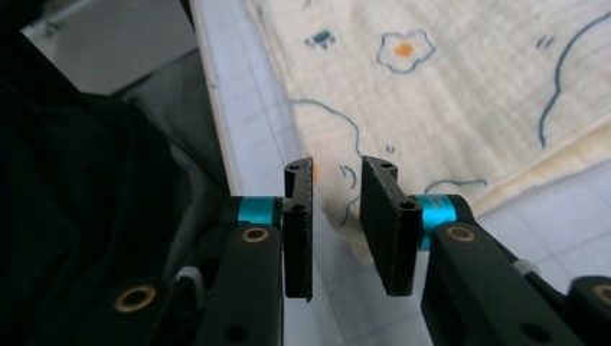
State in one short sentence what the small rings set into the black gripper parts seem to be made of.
They seem to be made of brass-coloured metal.
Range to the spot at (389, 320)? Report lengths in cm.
around 10 centimeters
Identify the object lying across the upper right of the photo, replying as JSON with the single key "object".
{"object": "cloth"}
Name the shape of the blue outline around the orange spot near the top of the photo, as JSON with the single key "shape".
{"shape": "flower"}
